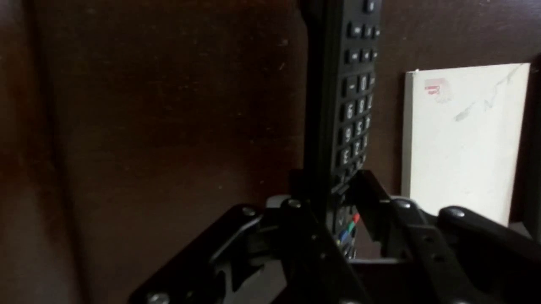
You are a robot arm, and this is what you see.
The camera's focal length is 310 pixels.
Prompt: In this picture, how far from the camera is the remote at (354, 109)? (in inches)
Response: 5.9 in

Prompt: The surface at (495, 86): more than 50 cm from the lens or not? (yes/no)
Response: no

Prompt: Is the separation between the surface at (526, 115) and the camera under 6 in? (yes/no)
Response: no

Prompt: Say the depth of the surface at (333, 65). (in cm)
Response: 13.0 cm

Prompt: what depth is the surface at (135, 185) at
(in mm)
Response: 187 mm

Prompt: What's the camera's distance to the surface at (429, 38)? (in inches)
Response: 9.0 in

